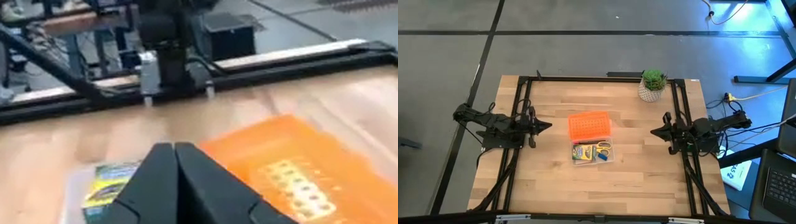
The distance between the lens and the lid at (312, 178) is 0.467 m.
The estimated depth of pixel (297, 126) from the camera is 0.523 m.
The lid at (312, 178) lies at a distance from pixel (284, 73) of about 0.361 m.
The camera is separated from pixel (167, 212) by 0.071 m.
Seen from the camera, pixel (50, 219) lies at a depth of 0.474 m.
The range from the camera to pixel (284, 73) is 0.799 m.
The distance from the camera to pixel (166, 223) comes out to 0.068 m.
